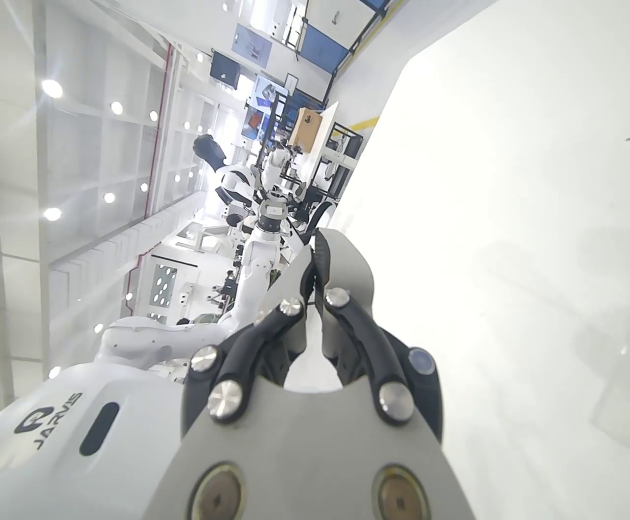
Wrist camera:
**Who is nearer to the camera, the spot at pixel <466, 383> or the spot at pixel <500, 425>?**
The spot at pixel <500, 425>.

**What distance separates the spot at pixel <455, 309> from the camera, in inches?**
Around 10 in.

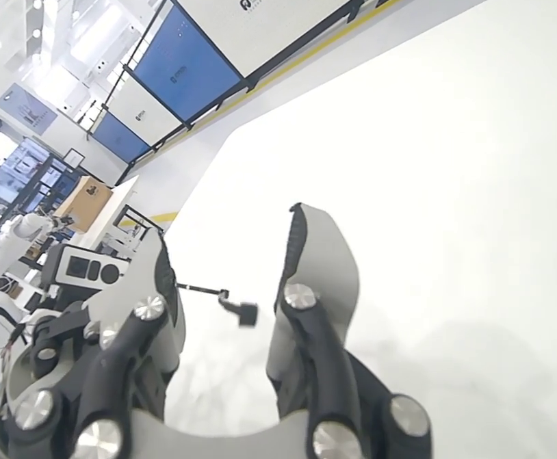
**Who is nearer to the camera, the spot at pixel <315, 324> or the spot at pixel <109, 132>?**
The spot at pixel <315, 324>.

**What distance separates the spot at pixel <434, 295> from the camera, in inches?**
Around 8 in.

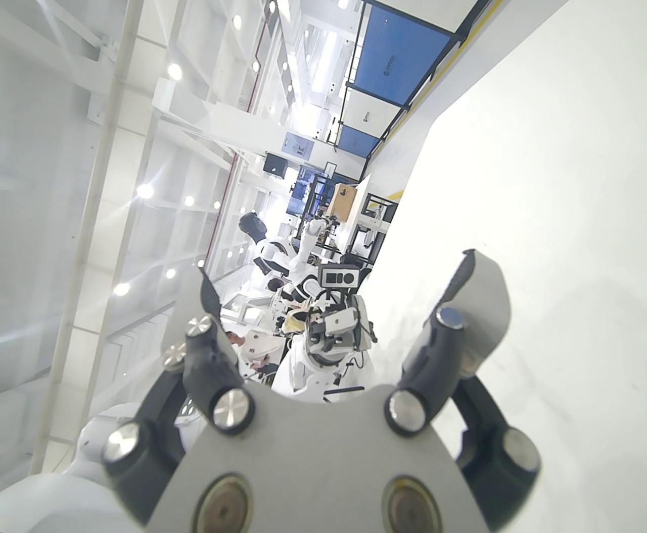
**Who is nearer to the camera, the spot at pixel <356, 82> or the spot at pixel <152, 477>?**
The spot at pixel <152, 477>.

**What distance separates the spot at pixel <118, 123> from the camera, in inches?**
Around 99 in.

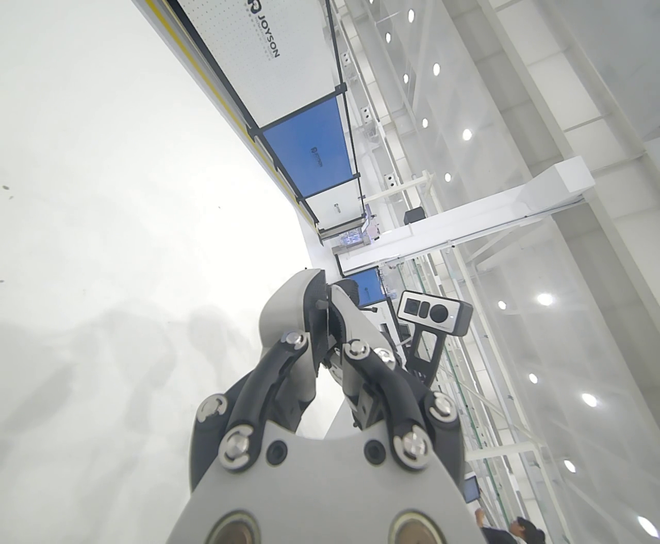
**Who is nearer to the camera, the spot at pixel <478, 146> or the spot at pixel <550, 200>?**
The spot at pixel <550, 200>.

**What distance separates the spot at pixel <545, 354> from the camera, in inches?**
Around 132 in.

